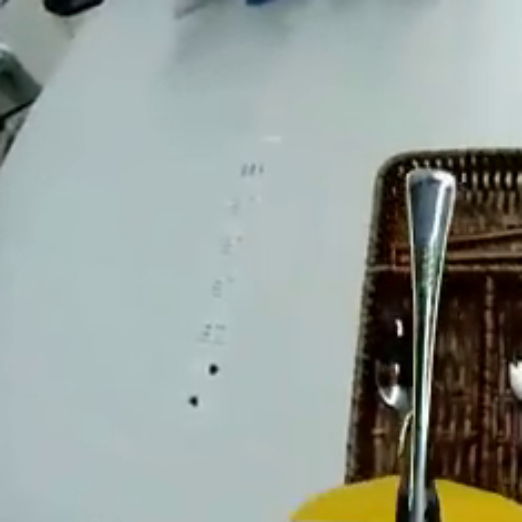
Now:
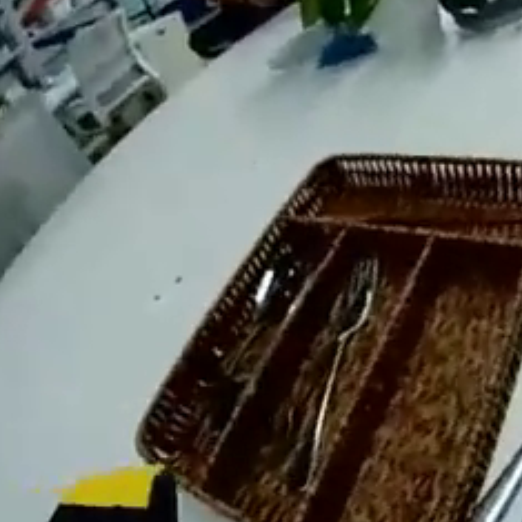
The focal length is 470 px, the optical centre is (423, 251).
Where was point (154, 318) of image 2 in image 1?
[203, 438]
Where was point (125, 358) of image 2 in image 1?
[192, 503]
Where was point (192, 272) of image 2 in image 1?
[223, 355]
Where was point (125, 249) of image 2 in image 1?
[90, 330]
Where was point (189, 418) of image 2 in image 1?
out of view
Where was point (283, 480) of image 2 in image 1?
out of view
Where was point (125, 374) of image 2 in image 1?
out of view
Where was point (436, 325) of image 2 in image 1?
out of view
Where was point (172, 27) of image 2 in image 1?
out of view
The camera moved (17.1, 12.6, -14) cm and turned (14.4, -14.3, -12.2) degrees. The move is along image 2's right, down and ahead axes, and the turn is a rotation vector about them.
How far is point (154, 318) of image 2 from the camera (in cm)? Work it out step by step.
Same point in image 1: (203, 438)
Lens distortion: too large to triangulate
Estimated depth ≈ 46.7 cm
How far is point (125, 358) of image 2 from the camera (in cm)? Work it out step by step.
Same point in image 1: (192, 503)
Lens distortion: too large to triangulate
Estimated depth ≈ 43.7 cm
